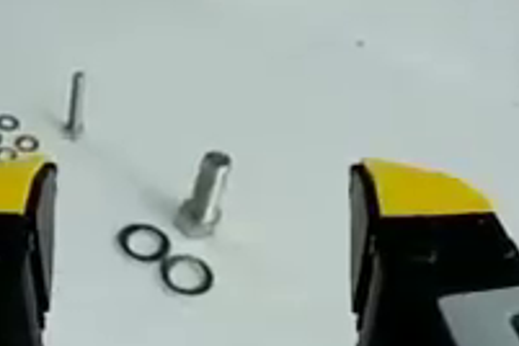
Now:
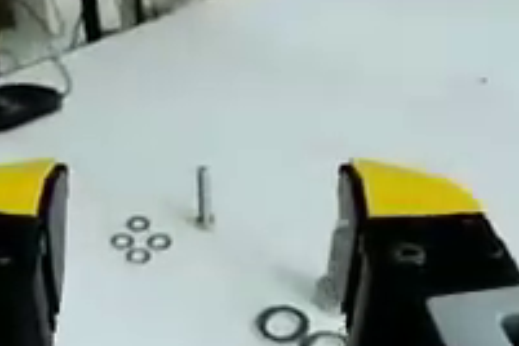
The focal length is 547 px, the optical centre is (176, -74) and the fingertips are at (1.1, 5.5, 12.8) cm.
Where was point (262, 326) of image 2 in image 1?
[124, 242]
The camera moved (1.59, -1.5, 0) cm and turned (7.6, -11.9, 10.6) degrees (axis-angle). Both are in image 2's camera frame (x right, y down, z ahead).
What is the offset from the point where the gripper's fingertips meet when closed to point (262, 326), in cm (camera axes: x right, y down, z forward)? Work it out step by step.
Same point in image 1: (124, 242)
Lens distortion: too large to triangulate
Estimated depth ≈ 28.0 cm
Right of the camera ≈ 5.5 cm
Down from the camera ≈ 25.9 cm
From the fingertips = (right, down, depth) - fingertips = (5.5, 25.9, 28.0) - (1.1, 5.5, 12.8) = (4.4, 20.4, 15.2) cm
Is that point where the fingertips would close? no
